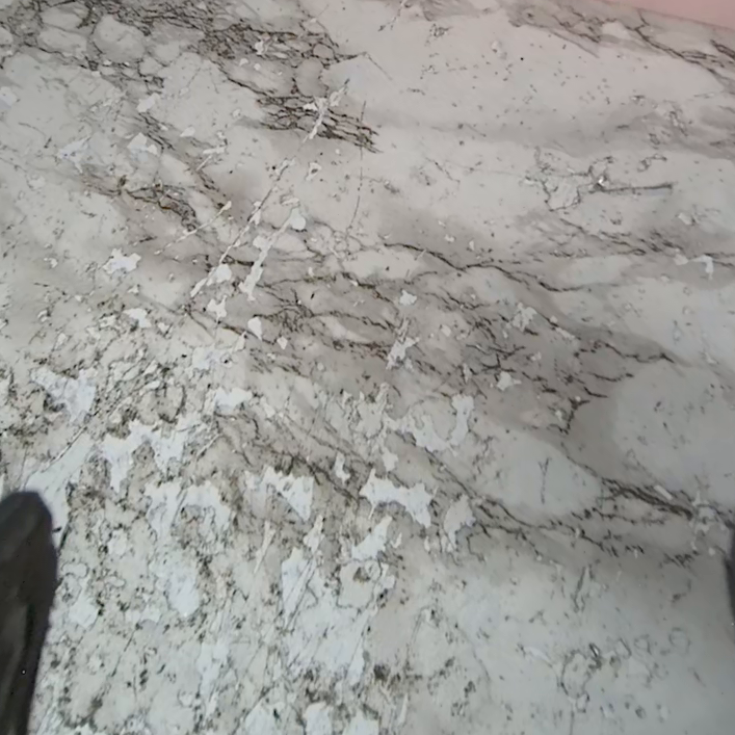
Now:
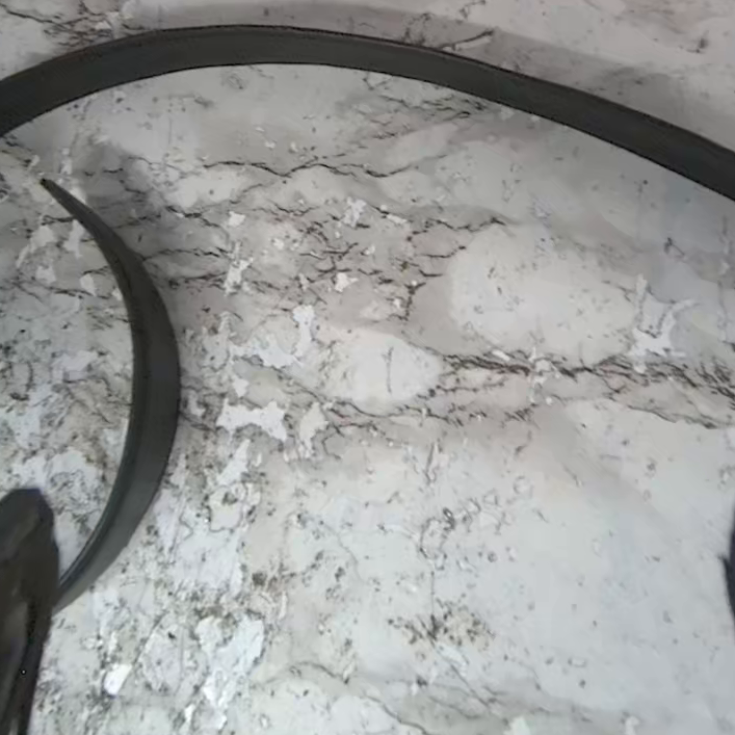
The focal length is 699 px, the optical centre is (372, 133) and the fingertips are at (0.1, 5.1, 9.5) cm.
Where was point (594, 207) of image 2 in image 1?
out of view
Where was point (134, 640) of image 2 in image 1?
[235, 709]
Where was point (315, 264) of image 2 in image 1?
[480, 358]
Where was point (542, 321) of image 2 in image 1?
[707, 467]
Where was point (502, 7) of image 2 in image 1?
[682, 167]
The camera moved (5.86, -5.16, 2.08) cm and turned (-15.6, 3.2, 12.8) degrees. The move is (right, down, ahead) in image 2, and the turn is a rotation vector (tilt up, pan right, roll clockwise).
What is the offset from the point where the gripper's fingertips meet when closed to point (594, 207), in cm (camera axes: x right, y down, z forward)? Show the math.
In image 1: out of view, so can't triangulate
Depth by eye ≈ 26.3 cm
Right of the camera ≈ 8.4 cm
Down from the camera ≈ 2.6 cm
From the fingertips = (right, down, depth) − fingertips = (8.4, 2.6, 26.3) − (0.1, 5.1, 9.5) = (8.3, -2.5, 16.8) cm
Between the fingers? no
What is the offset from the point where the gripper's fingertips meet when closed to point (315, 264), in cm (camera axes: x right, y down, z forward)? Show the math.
In image 1: (480, 358)
Lens distortion: small
Corrected for the turn = (480, 358) rotated by (15.6, -3.2, -12.8) degrees = (461, 138)
Shift in x = 461 − 315 = 146 px
Pixels from centre = 461 − 372 = 89 px
Depth = (focal length × move right − pixels from centre × move ahead) / shift = (699 × 5.86 − 89 × 2.08) / 146 = (4096.14 − 185.12) / 146 = 3911.02 / 146 = 26.8 cm
Right of the camera ≈ -2.2 cm
Down from the camera ≈ 4.7 cm
From the fingertips = (right, down, depth) − fingertips = (-2.2, 4.7, 26.8) − (0.1, 5.1, 9.5) = (-2.3, -0.4, 17.3) cm
Between the fingers? no
